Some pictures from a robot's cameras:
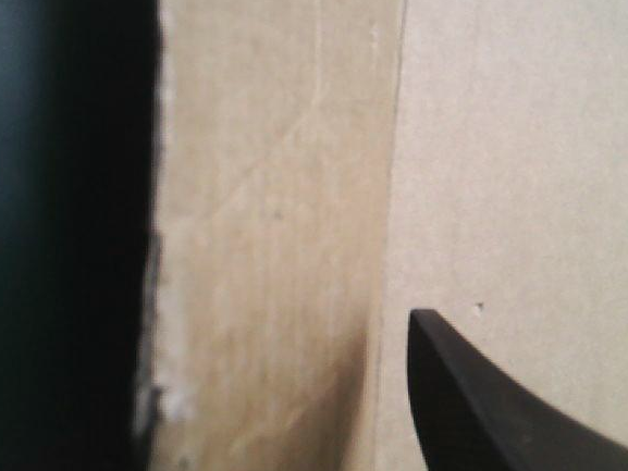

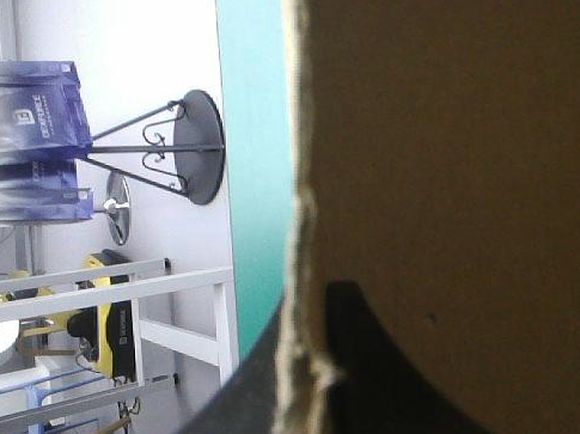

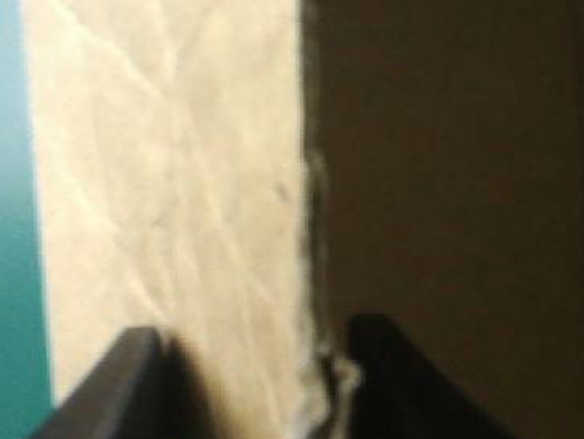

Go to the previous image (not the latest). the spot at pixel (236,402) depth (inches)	3.1
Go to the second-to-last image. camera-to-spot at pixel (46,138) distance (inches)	107.4
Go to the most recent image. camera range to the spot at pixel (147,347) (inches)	4.1
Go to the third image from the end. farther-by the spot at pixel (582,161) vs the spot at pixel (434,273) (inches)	1.5
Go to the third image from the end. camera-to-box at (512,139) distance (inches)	7.1
